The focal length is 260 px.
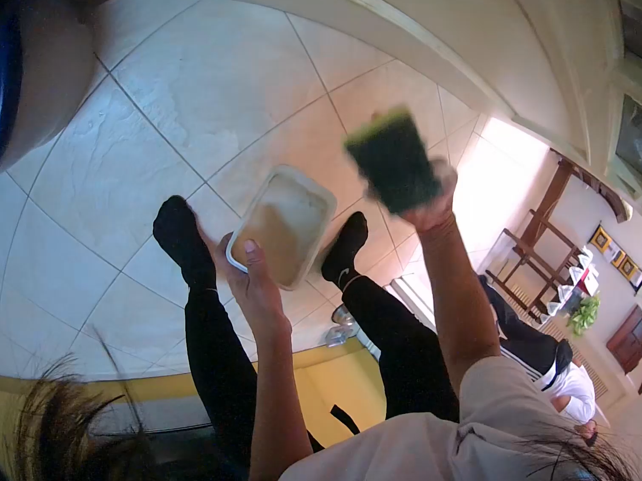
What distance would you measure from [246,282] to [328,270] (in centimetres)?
54.6

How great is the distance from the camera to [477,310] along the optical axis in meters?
0.283

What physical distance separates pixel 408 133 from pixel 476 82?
379mm

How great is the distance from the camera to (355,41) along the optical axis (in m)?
0.437

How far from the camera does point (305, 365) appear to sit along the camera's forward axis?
1063 mm

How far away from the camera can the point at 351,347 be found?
116.0 centimetres

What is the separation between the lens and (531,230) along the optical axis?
1637 millimetres

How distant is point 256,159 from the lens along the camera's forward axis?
530 millimetres

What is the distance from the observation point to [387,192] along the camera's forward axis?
10.24 inches

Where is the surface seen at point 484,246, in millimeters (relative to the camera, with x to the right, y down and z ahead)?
(1073, 33, 1496)

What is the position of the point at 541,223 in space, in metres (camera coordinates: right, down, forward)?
(1.757, -0.152, 1.555)

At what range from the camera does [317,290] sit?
894 mm

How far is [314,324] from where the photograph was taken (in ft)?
3.395

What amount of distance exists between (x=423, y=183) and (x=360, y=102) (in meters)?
0.398

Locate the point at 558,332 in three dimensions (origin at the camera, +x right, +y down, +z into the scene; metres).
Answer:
(2.116, 0.816, 1.510)
